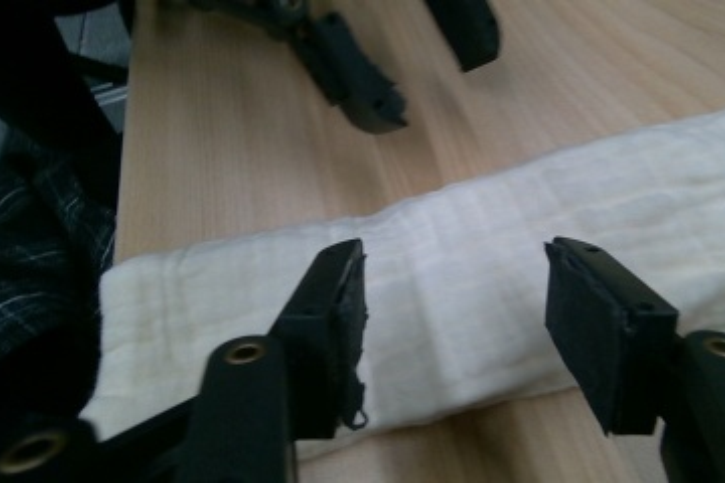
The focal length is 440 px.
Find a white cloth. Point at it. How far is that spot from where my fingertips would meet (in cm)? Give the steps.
Where the fingertips would meet: at (454, 266), depth ≈ 11.2 cm
White cloth: at (707, 196), depth ≈ 13.6 cm
Forward = object depth − fingertip depth = 13.6 − 11.2 = 2.4 cm
Right of the fingertips ≈ 8.1 cm
Down from the fingertips ≈ -2.1 cm
Total distance = √(forward² + right² + down²) = √(2.4² + 8.1² + (-2.1)²) = 8.7 cm
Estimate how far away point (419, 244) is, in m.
0.14
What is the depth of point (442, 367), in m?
0.12
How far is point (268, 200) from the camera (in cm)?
16.9
